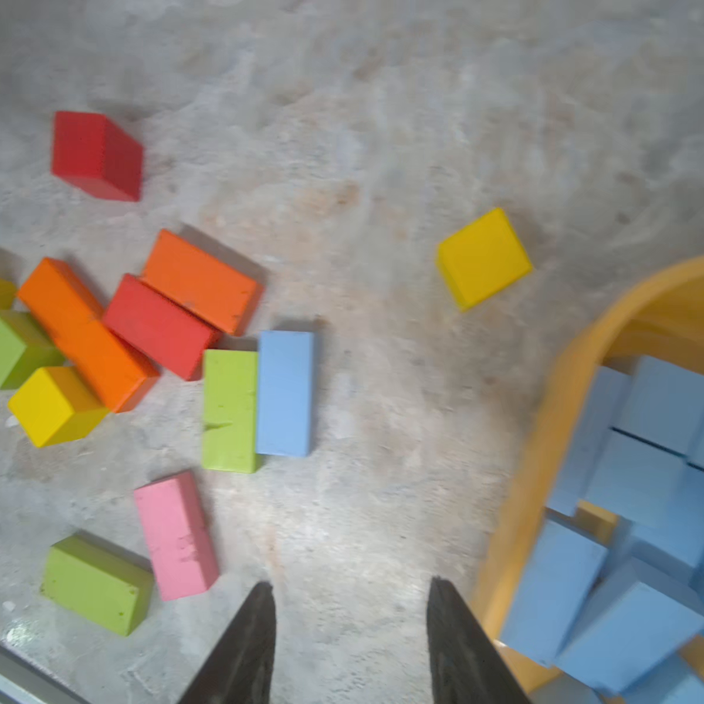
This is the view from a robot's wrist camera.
To line the gripper up with the green brick, it needs to move 6.7 cm left.
The gripper's remaining advance to be level with the green brick is 11.5 cm.
